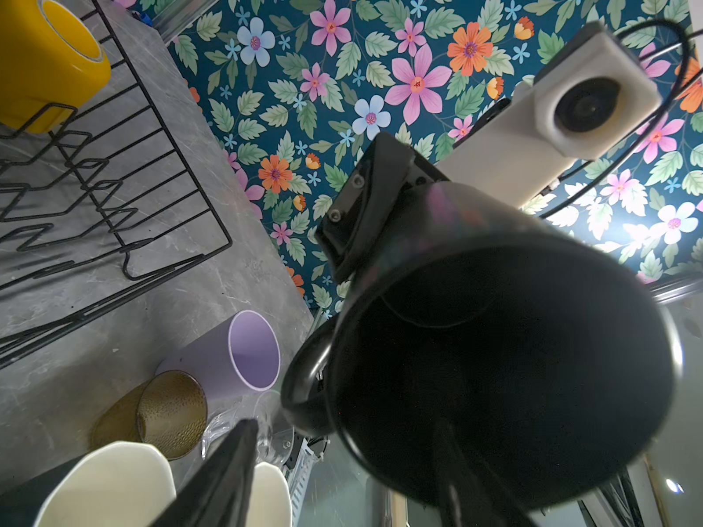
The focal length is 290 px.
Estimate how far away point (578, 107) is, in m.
0.123
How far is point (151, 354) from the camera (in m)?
0.357
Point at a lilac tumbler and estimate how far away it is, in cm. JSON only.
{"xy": [218, 357], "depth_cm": 30.2}
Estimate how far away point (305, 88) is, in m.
0.680
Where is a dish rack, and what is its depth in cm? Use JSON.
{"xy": [56, 207], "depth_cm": 32.0}
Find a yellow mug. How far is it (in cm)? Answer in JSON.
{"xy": [24, 59], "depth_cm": 24.7}
